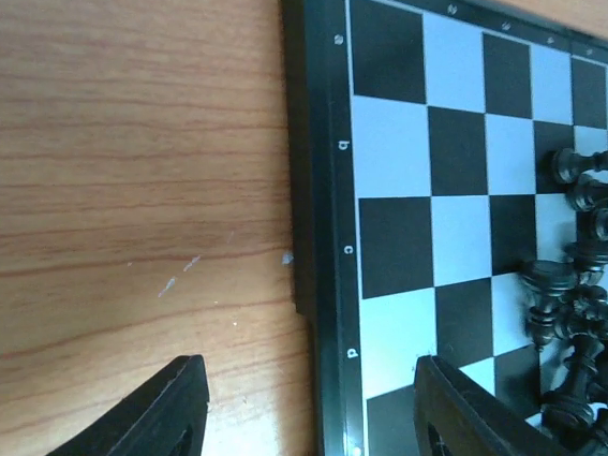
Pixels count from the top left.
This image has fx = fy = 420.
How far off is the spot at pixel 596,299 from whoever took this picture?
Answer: The depth is 6.8 inches.
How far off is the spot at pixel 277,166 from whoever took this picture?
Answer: The depth is 5.3 inches.
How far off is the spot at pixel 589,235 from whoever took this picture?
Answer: The depth is 7.7 inches.
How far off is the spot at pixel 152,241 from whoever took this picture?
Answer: The depth is 4.5 inches.
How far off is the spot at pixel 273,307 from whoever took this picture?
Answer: The depth is 5.3 inches.
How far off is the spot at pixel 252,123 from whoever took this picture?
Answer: The depth is 5.1 inches.
